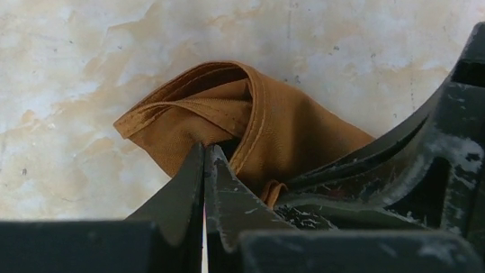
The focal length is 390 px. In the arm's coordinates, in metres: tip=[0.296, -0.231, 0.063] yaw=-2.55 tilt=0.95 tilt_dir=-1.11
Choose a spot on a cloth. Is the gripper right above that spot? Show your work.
Cloth: pixel (227, 106)
Going straight down, the gripper lands at: (189, 149)
Gap right in the image: about 0.012 m
Gap up in the image: about 0.020 m
Image right, in the arm's axes = (cos(yaw), sin(yaw)) = (cos(-2.55), sin(-2.55)) = (-0.830, -0.558)
Image up, in the arm's axes = (-sin(yaw), cos(yaw)) = (0.558, -0.830)
Move = gap right * image right + gap up * image up = 0.012 * (-0.830, -0.558) + 0.020 * (0.558, -0.830) = (0.001, -0.023) m
Target = tip + move = (0.296, -0.231) + (0.001, -0.023) = (0.297, -0.254) m
Distance to move = sqrt(0.001^2 + (-0.023)^2) = 0.023 m
Lined up (within 0.02 m)? 0.023 >= 0.02, so no
